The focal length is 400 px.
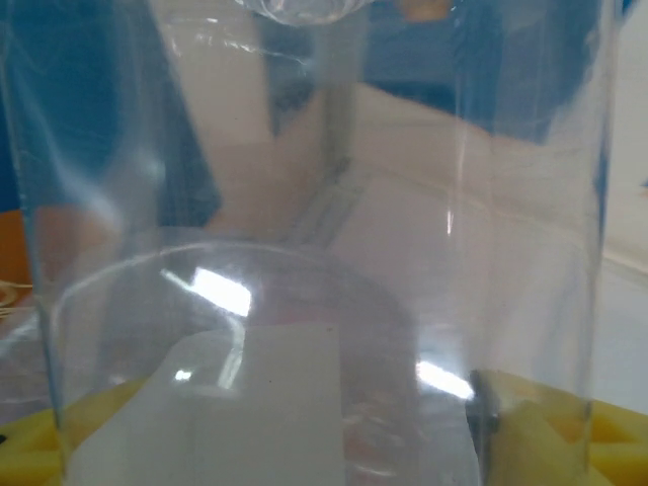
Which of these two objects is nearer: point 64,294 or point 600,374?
point 64,294

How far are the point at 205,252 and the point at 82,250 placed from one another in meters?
0.07

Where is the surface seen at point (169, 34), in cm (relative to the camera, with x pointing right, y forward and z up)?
(-9.0, 23.0, 12.1)

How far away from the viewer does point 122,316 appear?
214 millimetres

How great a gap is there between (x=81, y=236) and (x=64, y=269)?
20 mm

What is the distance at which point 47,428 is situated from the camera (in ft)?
0.22

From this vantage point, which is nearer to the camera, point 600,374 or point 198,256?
point 198,256

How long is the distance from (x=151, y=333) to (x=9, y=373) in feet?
0.27

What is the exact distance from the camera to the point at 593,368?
47.3 cm

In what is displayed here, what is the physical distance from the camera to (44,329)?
0.710 feet

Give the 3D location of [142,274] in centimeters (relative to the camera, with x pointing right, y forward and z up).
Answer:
(-10.1, 22.1, -1.8)

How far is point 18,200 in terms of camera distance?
0.709ft

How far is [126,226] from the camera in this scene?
8.82 inches

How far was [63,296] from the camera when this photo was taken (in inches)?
8.46

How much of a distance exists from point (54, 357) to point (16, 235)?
2.85 inches

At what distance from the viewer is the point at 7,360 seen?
21.6 centimetres

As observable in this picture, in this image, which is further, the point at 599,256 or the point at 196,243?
the point at 599,256

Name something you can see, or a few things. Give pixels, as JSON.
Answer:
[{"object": "clear bottle", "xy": [324, 253]}]
